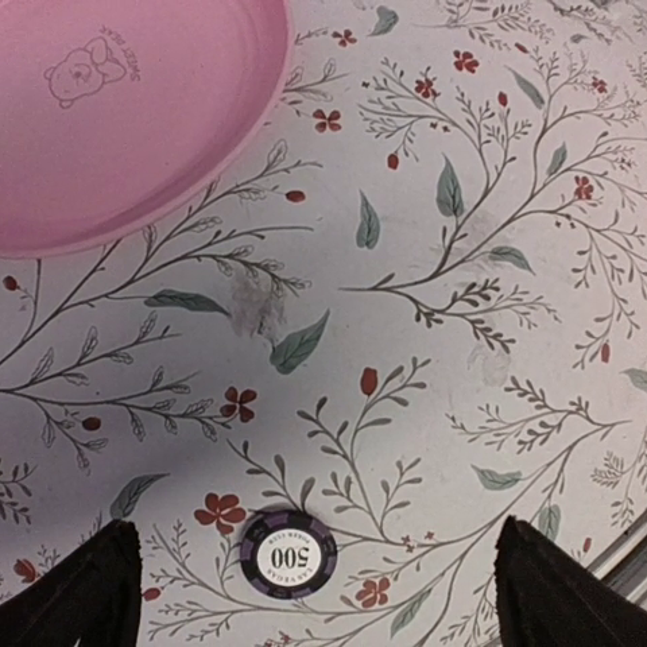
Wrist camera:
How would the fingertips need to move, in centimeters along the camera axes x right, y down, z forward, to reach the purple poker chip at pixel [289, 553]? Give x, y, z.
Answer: -1.2, 4.4, 7.6
